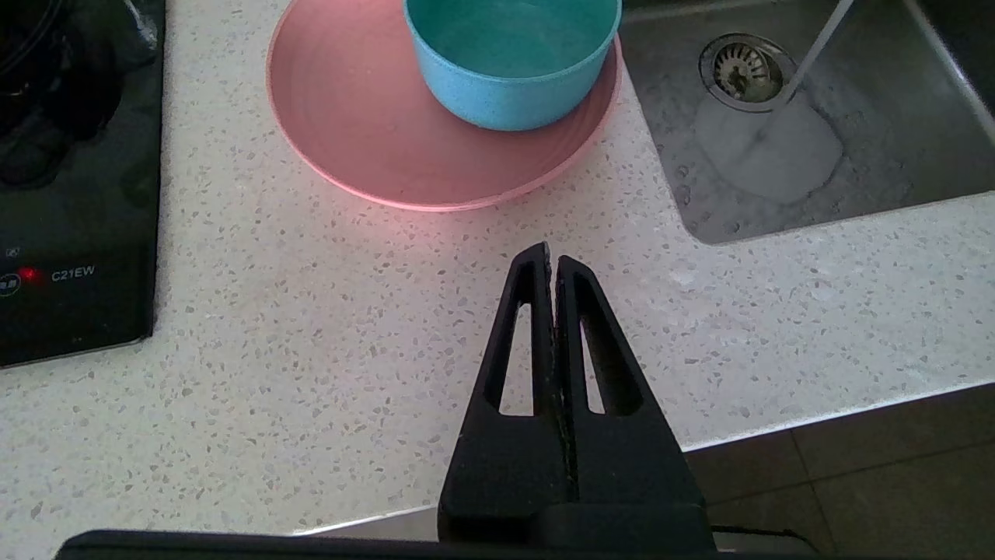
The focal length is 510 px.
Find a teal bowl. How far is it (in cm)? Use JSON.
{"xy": [513, 53], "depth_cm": 30.7}
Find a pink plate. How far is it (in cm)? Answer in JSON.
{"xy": [368, 125], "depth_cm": 29.4}
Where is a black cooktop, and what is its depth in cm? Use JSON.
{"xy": [81, 45], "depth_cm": 32.9}
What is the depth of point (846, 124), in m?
0.313
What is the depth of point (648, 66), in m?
0.328
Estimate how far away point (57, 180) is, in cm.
29.3
